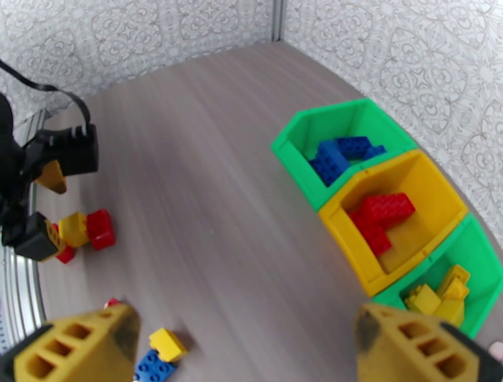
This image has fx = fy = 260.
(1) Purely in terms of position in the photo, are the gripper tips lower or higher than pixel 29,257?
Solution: Lower
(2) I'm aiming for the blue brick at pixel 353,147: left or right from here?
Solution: Right
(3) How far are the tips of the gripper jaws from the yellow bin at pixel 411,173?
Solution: 34.7 centimeters
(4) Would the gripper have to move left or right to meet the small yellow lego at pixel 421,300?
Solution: Right
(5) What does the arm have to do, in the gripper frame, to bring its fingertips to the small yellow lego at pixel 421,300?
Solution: 19.6 centimeters right, 12.9 centimeters down, 9.0 centimeters forward
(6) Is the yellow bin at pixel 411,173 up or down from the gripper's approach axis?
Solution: Down
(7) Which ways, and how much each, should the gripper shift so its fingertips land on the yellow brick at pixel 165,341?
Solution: 8.4 centimeters left, 14.1 centimeters down, 6.8 centimeters forward
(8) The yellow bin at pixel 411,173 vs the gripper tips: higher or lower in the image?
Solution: Higher
